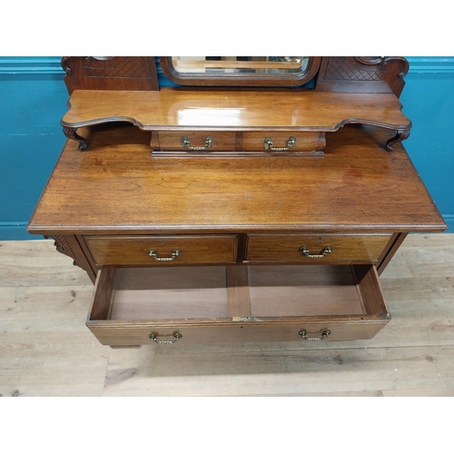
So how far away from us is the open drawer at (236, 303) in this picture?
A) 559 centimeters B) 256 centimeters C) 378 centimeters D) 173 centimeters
D
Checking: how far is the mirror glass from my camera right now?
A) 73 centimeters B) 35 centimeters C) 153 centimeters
C
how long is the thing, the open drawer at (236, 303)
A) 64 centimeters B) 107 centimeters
B
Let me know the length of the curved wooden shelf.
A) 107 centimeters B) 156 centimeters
A
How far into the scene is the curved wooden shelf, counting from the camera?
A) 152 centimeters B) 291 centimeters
A
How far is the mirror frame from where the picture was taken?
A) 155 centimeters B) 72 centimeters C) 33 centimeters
A
